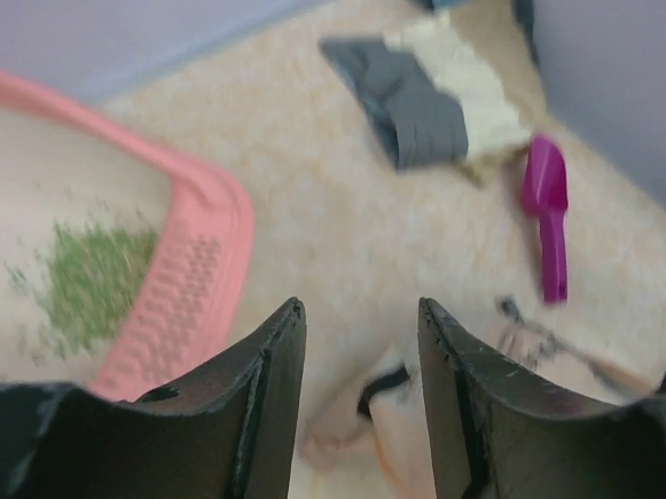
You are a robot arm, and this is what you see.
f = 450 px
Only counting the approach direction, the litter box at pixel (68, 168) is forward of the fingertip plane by 26.1 cm.
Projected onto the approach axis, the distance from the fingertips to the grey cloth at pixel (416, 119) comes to 39.2 cm.
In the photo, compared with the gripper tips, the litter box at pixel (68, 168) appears higher.
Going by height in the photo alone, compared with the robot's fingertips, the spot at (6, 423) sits lower.
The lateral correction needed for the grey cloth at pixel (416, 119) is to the right.
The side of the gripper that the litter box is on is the left.
